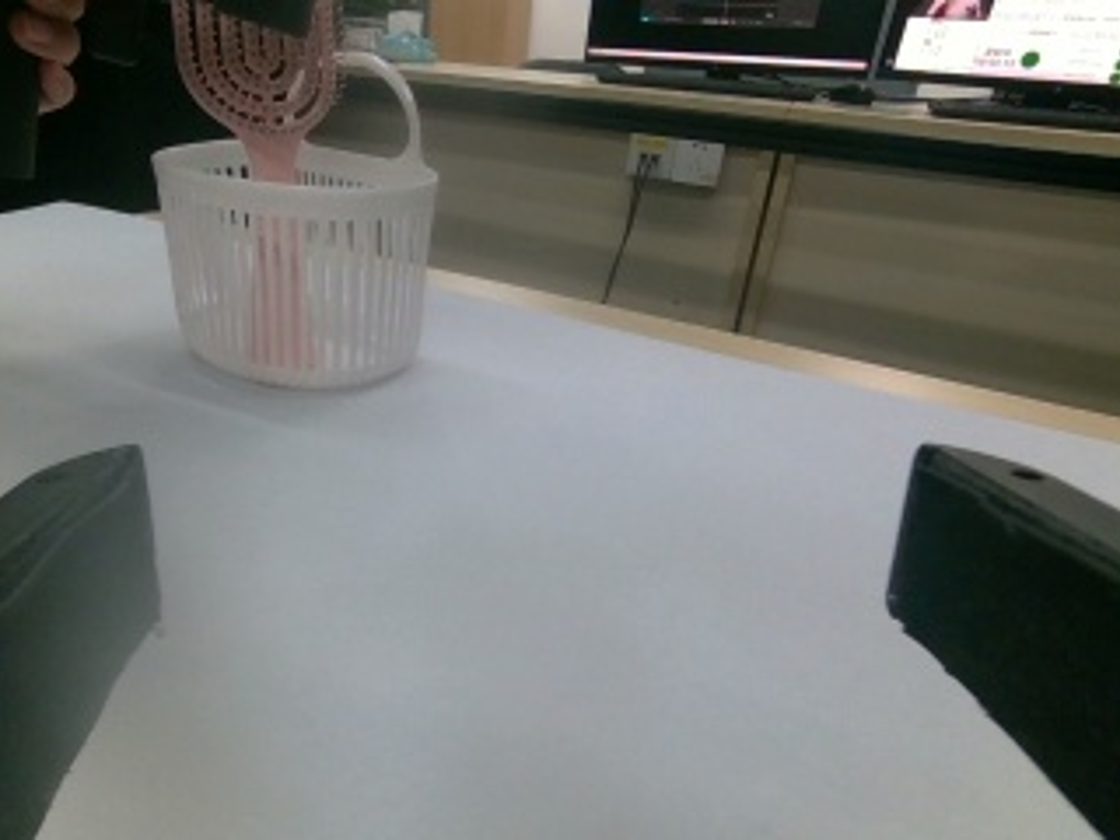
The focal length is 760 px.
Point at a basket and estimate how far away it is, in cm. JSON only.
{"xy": [299, 253], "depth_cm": 31.5}
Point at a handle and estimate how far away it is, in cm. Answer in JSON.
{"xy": [5, 68], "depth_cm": 29.4}
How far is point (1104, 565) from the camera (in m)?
0.07
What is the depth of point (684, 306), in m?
1.53
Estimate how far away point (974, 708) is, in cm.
20.2
